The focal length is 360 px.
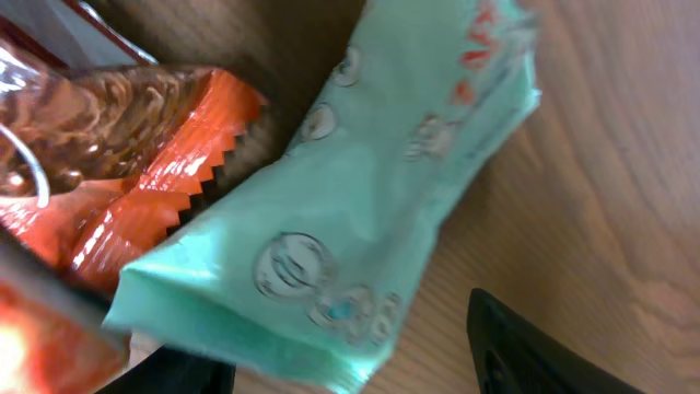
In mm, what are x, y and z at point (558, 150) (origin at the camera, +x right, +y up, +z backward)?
(99, 21, -165)

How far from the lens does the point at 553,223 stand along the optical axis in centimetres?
17.3

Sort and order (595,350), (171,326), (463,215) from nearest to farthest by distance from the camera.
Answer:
(171,326) < (463,215) < (595,350)

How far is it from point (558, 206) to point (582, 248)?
3.7 centimetres

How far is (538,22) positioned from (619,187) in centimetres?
11.2

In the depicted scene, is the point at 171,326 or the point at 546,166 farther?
the point at 546,166

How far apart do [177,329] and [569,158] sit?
0.588ft

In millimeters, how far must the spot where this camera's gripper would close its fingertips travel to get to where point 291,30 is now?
83

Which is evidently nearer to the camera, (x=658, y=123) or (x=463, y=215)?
(x=463, y=215)

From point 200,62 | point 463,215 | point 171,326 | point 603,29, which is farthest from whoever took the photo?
point 603,29

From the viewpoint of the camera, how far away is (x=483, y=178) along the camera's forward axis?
5.72 inches

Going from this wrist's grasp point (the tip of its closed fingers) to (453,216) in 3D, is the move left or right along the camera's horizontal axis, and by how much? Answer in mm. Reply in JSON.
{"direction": "right", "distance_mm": 42}

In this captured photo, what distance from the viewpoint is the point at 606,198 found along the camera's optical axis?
0.19 meters

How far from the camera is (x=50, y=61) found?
7.6 cm

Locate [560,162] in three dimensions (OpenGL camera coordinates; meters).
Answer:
(0.102, 0.016, -0.168)

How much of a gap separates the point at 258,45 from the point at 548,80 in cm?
12.7

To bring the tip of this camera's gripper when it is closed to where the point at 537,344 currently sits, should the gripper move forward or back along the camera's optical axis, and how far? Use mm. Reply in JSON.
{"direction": "back", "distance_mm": 29}

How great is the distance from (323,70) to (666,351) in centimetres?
33.7

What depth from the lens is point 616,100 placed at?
0.18 metres

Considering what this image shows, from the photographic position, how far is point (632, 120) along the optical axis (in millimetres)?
192

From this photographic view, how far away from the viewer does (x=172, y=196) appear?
0.258 feet

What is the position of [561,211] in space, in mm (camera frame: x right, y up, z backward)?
(106, -8, -175)

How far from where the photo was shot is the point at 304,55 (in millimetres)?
103

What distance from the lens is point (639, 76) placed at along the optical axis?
0.19 m

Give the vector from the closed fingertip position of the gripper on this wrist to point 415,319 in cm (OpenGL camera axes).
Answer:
(2.7, -1.4, -4.6)

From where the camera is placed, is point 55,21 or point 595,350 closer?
point 55,21

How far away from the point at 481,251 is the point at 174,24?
13.7cm
